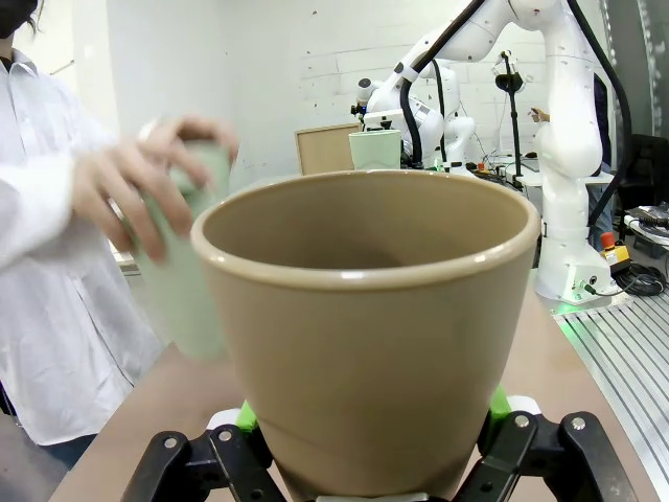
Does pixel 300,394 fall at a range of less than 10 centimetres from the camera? yes
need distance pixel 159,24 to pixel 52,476 256.5 centimetres
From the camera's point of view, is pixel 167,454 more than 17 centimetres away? no
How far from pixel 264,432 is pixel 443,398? 4.9 centimetres
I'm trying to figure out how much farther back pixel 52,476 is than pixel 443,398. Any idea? 113.8 centimetres
